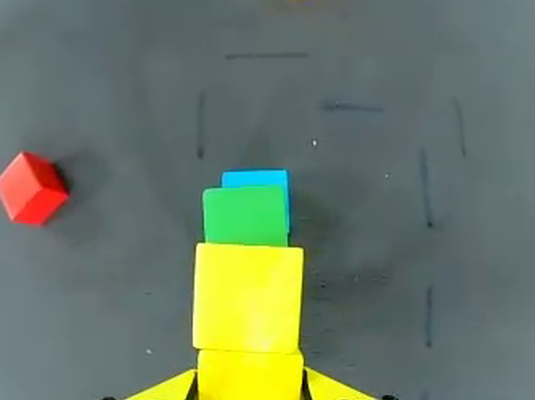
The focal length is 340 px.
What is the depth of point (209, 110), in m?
0.185
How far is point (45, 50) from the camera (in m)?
0.188
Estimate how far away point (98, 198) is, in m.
0.184
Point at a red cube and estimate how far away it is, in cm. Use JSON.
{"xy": [31, 188], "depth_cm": 15.5}
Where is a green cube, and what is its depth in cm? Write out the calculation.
Pixel: (241, 214)
Endpoints: (204, 216), (286, 216)
Span in the image = 286 - 204 = 82 px
Actual span ~ 3.0 cm
Depth = focal length * actual span / span in the image = 340 * 3.0 / 82 = 12.4 cm
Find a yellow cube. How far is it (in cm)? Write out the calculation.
Pixel: (245, 285)
Endpoints: (195, 296), (299, 301)
Span in the image = sqrt((299 - 195)**2 + (301 - 296)**2) = 104 px
Actual span ~ 2.8 cm
Depth = focal length * actual span / span in the image = 340 * 2.8 / 104 = 9.2 cm
